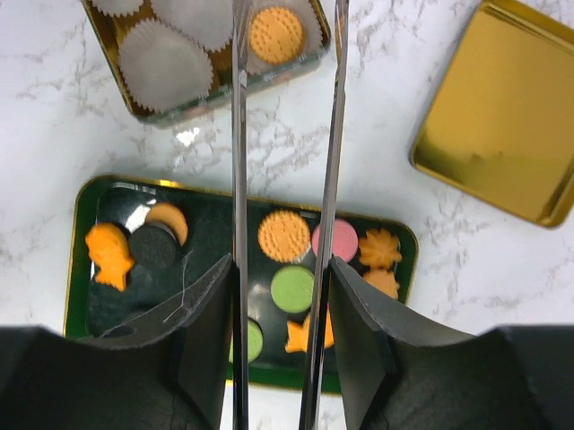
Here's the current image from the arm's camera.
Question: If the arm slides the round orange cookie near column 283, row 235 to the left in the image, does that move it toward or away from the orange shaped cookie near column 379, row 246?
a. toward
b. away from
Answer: b

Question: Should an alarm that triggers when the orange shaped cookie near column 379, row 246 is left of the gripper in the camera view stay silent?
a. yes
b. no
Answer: a

